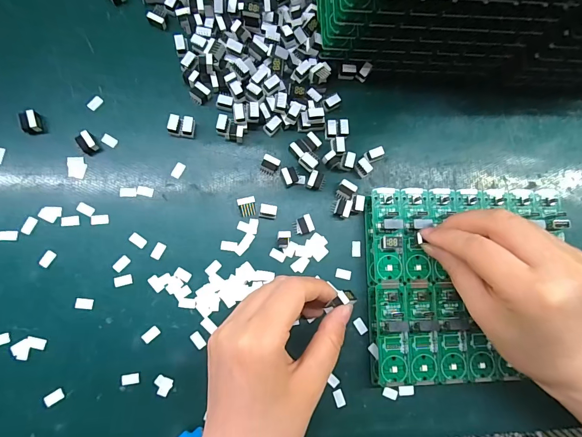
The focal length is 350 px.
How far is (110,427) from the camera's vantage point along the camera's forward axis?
0.23 metres

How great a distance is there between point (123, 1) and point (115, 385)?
0.28m

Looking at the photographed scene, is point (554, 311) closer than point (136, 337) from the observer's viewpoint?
Yes

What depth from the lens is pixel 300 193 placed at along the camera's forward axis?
267 mm

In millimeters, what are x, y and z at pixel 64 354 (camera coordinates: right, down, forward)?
(-149, 89, 230)

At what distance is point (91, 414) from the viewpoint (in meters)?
0.23

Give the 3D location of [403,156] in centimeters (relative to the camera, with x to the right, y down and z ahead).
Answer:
(9.0, -4.9, 28.0)

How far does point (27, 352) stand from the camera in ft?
0.74

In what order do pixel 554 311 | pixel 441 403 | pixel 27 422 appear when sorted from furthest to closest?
pixel 441 403
pixel 27 422
pixel 554 311

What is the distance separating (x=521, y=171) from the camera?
0.29m

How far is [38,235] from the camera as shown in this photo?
0.24 metres

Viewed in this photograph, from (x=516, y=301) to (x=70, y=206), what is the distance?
0.28 m

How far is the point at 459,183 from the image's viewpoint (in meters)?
0.28

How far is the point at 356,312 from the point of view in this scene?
0.26 metres

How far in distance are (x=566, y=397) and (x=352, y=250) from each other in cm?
15.7

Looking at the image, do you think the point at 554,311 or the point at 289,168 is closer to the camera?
the point at 554,311

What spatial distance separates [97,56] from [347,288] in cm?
25.5

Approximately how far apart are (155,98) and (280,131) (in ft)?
0.32

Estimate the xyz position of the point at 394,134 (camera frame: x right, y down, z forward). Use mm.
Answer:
(84, -68, 281)

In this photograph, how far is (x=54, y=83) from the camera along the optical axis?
0.25m

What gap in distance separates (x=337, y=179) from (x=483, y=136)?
0.428 feet

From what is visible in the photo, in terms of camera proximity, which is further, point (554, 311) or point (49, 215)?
point (49, 215)

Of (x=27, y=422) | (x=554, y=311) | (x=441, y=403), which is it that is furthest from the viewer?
(x=441, y=403)
